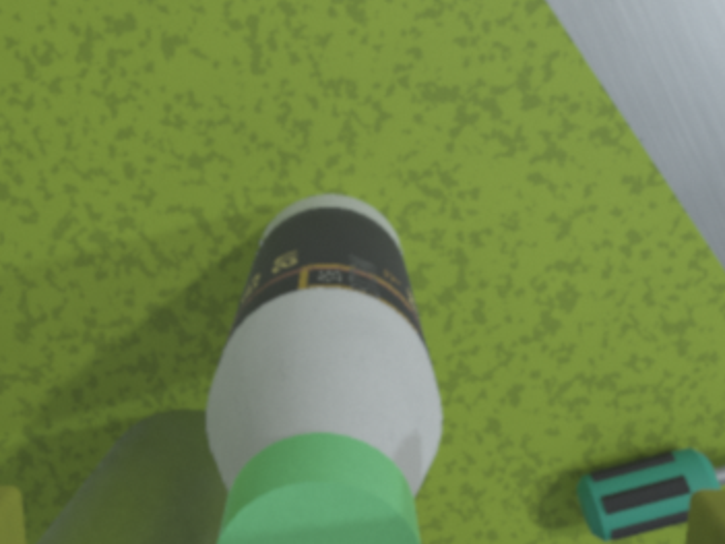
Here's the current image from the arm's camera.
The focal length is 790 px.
The cup at (135, 534) closer than the bottle at (323, 425)? No
At what distance from the camera does the screwdriver at (672, 480) appear? Tell me briefly. Approximately 25.3 cm.
If I'm looking through this camera, how far away is point (298, 451)? Tell me briefly. Looks like 11.8 cm.
Okay, point (676, 251) versus point (261, 369): which one's closer to the camera? Tell me briefly. Should be point (261, 369).
